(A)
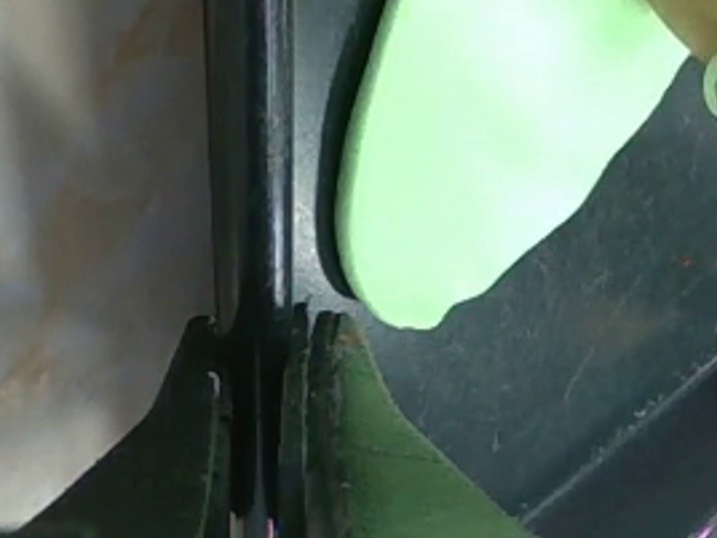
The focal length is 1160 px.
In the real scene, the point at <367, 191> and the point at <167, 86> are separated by 1.6 in, point to point.
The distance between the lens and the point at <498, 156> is 7.3 in.
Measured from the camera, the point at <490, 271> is 7.9 in away.
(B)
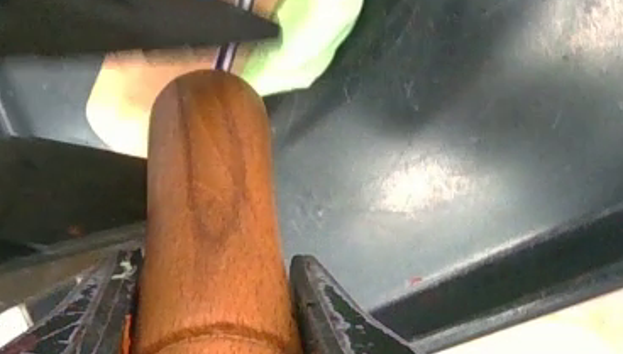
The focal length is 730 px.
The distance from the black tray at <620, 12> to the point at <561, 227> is 2.4 in.
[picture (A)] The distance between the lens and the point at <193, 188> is 5.6 in.
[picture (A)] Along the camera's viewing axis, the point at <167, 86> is 5.2 in out.
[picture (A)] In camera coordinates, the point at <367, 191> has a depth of 6.4 in.
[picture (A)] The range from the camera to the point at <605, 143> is 8.2 in.
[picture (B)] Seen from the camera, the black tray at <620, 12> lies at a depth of 7.7 in.
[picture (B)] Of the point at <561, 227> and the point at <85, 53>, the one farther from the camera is the point at <561, 227>.
